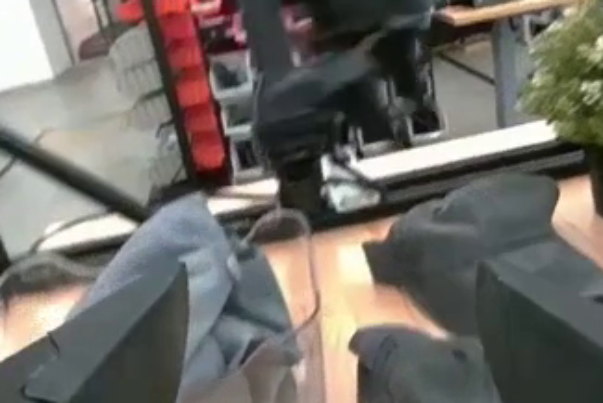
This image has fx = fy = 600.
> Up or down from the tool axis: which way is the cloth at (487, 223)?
Down.
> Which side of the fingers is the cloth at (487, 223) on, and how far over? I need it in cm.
17.2 cm right.
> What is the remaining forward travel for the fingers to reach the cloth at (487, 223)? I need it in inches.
Around 14.2 in.
